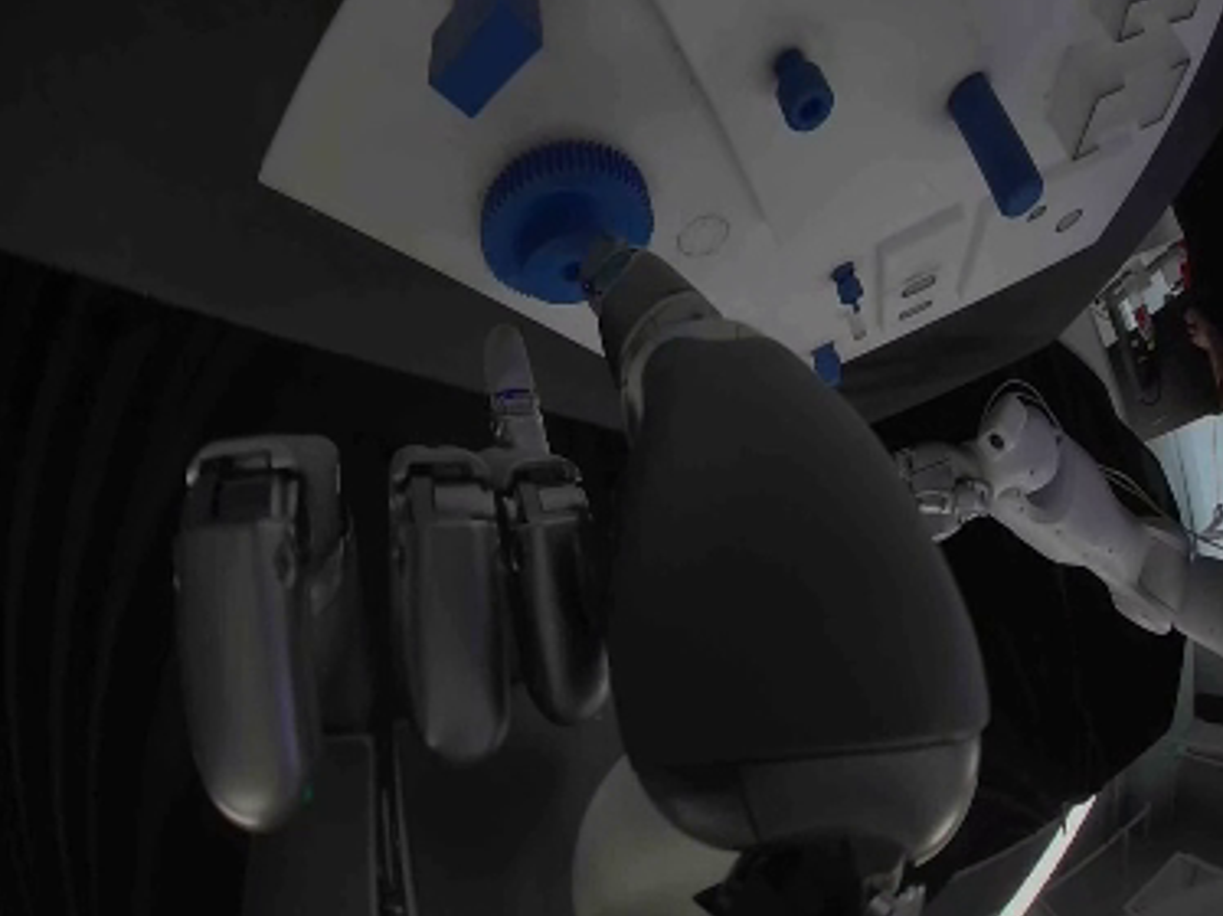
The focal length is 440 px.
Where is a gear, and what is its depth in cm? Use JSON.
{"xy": [564, 217], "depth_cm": 13.2}
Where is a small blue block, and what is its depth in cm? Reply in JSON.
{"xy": [485, 24], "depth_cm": 6.8}
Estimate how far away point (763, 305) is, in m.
0.24
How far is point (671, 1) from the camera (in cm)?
8.1
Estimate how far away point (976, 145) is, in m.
0.10
